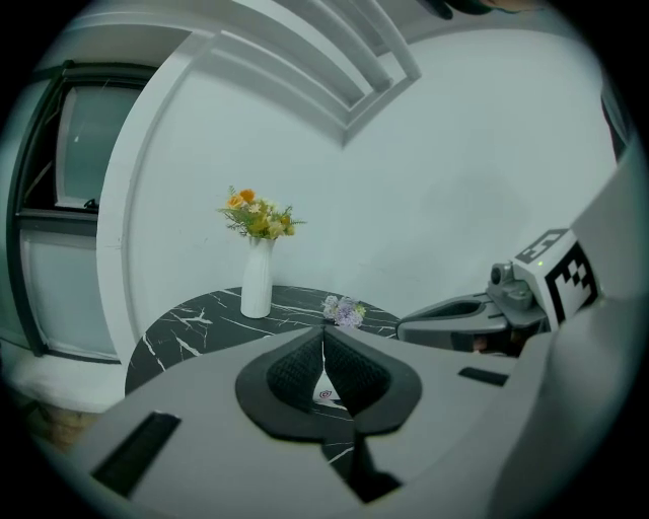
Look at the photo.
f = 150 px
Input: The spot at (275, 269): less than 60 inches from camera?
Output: Yes.
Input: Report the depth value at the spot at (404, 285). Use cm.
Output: 60.3 centimetres.
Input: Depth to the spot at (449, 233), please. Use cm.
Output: 48.9 centimetres.
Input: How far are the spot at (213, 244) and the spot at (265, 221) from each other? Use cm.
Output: 31.6 centimetres.
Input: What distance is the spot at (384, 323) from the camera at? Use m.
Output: 0.512 metres.
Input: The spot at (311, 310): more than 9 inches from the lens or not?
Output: Yes.
